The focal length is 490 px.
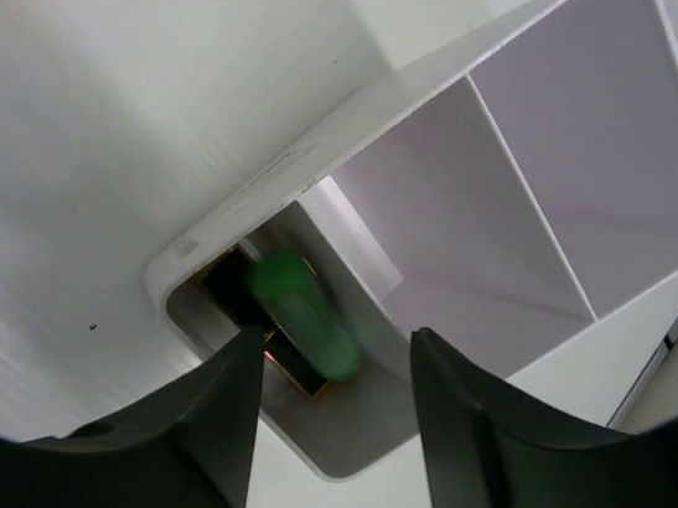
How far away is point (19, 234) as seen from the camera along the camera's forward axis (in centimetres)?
18.1

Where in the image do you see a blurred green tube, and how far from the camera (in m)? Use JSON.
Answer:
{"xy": [309, 320], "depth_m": 0.188}

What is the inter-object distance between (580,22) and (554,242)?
0.064m

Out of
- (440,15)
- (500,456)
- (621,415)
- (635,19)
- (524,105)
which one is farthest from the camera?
(621,415)

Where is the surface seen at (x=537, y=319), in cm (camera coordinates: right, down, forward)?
(7.2, 2.4, 17.4)

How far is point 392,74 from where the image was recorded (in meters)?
0.212

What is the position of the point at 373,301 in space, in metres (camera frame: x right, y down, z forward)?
(0.010, 0.014, 0.147)

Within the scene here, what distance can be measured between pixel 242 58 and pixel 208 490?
0.586ft

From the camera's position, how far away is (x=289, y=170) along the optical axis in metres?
0.165

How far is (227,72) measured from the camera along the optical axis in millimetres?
211

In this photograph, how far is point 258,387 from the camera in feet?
0.473

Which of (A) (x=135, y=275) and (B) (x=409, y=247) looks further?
(B) (x=409, y=247)

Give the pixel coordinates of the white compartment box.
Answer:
(523, 177)

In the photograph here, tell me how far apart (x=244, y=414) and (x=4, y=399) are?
0.118 metres

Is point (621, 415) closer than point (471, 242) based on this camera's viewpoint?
No

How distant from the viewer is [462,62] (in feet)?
0.430

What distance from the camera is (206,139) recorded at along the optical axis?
209 millimetres

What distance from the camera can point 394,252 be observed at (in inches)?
9.55

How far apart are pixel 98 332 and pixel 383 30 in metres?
0.191
